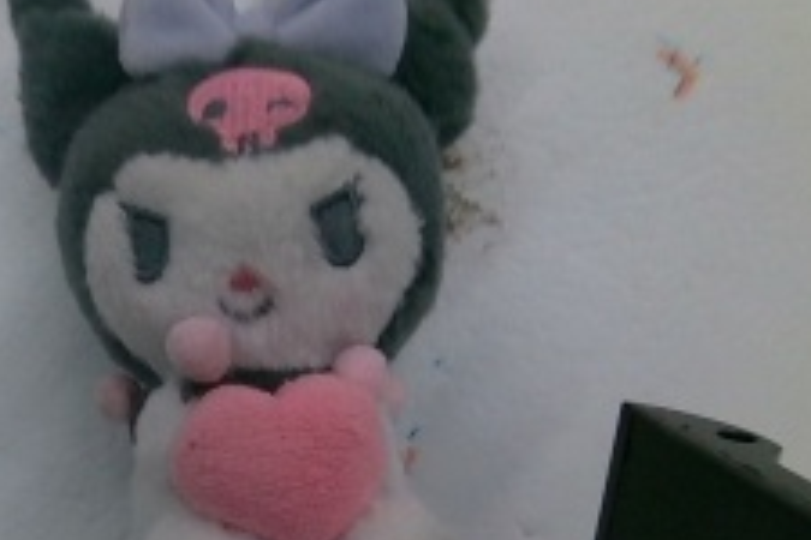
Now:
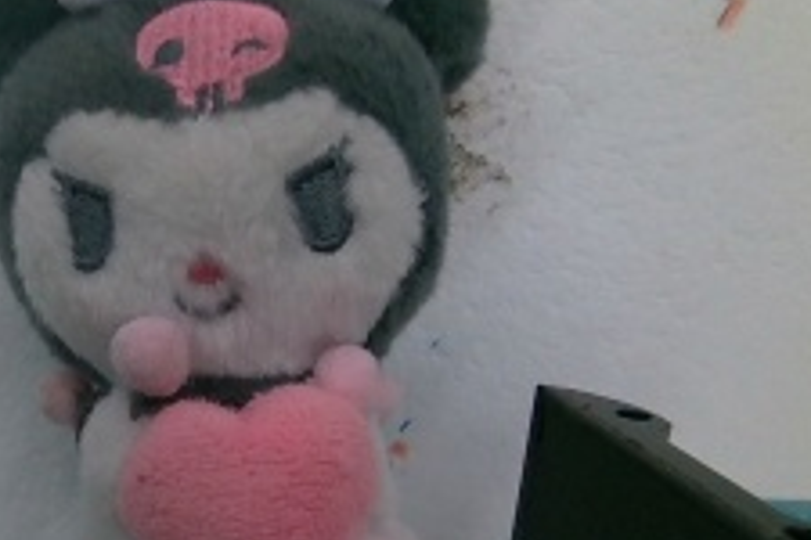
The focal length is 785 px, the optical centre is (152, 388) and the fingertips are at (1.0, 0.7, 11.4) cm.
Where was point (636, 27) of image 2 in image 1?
[605, 96]
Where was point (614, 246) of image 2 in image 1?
[592, 279]
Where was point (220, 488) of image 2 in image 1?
[258, 449]
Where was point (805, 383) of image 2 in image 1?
[765, 397]
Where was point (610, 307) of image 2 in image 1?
[591, 331]
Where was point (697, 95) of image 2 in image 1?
[660, 152]
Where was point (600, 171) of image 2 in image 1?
[578, 215]
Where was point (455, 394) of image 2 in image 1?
[457, 405]
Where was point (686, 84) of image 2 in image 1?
[650, 143]
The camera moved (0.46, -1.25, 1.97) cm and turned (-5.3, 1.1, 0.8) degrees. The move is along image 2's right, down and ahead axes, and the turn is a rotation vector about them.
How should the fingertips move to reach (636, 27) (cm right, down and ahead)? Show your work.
In image 1: (605, 96)
Lens distortion: small
Without the rotation = (605, 96) rotated by (5.3, -1.1, -0.8) degrees = (598, 7)
Parallax in x = 598 − 636 = -38 px
Pixels from centre = 598 − 152 = 446 px
Depth = (focal length × move right − pixels from centre × move ahead) ÷ parallax = (785 × 0.46 − 446 × 1.97) ÷ (-38) = (361.1 − 878.62) ÷ (-38) = -517.52 ÷ (-38) = 13.6 cm
Right of the camera ≈ 8.5 cm
Down from the camera ≈ -6.4 cm
Offset = (right, down, depth) − fingertips = (8.5, -6.4, 13.6) − (1.0, 0.7, 11.4) = (7.5, -7.1, 2.2) cm
If I closed now, would that point be between the fingertips? no
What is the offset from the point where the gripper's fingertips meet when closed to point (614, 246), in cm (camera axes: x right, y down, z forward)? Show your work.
In image 1: (592, 279)
Lens distortion: small
Without the rotation = (592, 279) rotated by (5.3, -1.1, -0.8) degrees = (578, 199)
Parallax in y = 199 − 246 = -47 px
Pixels from centre = 199 − 388 = -189 px
Depth = (focal length × move down − pixels from centre × move ahead) ÷ parallax = (785 × (-1.25) − (-189) × 1.97) ÷ (-47) = (-981.25 − (-372.33)) ÷ (-47) = -608.92 ÷ (-47) = 13.0 cm
Right of the camera = (x − centre x) × depth ÷ focal length = (614 − 152) × 13.0 ÷ 785 = 7.7 cm
Down from the camera = (y − centre y) × depth ÷ focal length = (246 − 388) × 13.0 ÷ 785 = -2.4 cm
Offset = (right, down, depth) − fingertips = (7.7, -2.4, 13.0) − (1.0, 0.7, 11.4) = (6.7, -3.1, 1.6) cm
If I closed now, would that point be between the fingertips? no
